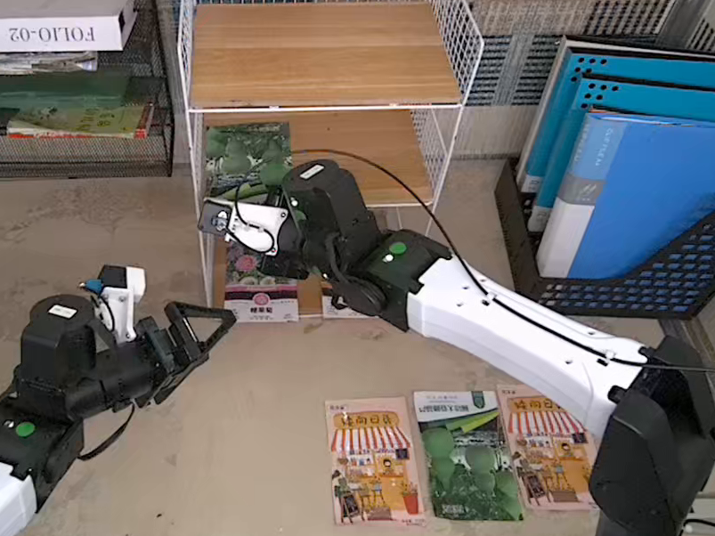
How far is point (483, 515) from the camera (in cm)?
84.4
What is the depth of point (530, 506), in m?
0.85
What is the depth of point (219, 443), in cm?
91.2
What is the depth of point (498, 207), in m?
1.17
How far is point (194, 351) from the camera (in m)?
0.66
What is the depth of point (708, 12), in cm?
99.4
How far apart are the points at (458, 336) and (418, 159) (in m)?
0.38
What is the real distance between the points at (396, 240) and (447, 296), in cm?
8.4
